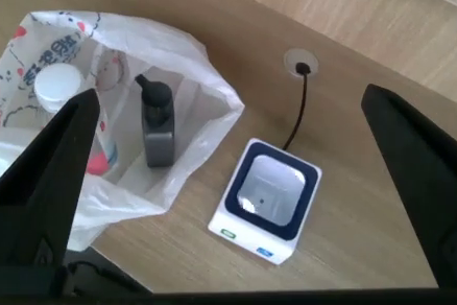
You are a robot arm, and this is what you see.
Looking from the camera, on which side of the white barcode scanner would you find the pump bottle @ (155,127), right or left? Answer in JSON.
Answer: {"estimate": "left"}
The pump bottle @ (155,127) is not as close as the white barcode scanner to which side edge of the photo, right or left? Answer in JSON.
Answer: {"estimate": "right"}
